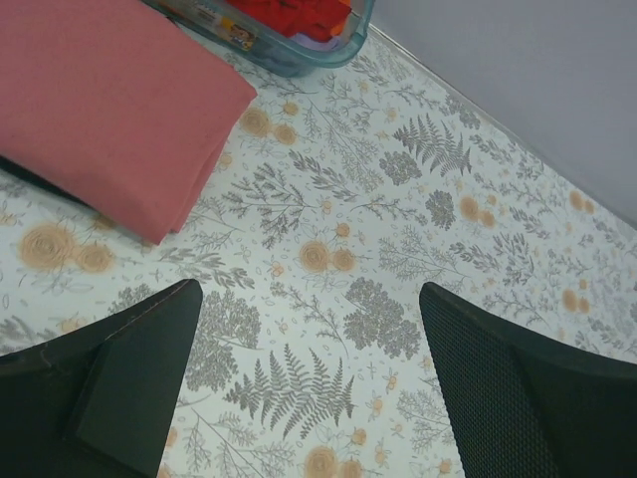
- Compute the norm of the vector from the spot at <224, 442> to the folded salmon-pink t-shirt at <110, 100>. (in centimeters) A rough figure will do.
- around 35 cm
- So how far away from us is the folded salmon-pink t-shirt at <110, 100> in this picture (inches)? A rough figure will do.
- around 14 in
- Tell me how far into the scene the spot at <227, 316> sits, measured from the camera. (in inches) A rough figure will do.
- around 17 in
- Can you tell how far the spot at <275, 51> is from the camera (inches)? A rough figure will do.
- around 19 in
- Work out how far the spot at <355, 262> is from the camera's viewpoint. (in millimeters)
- around 506 mm
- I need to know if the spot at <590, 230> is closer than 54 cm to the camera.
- no
